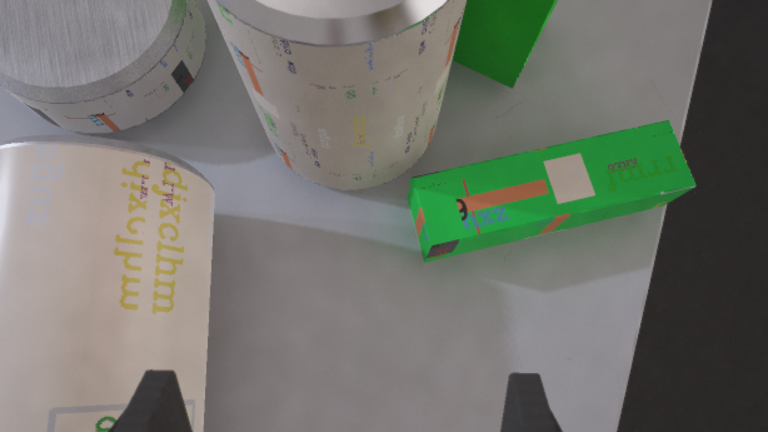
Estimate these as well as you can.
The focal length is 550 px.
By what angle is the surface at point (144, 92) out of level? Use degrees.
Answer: 90
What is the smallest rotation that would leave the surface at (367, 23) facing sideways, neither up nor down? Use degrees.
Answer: 45
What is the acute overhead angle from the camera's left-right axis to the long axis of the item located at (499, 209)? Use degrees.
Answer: 14
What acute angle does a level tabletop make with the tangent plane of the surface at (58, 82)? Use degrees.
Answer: 3
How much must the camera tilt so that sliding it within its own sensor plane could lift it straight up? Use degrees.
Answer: 73
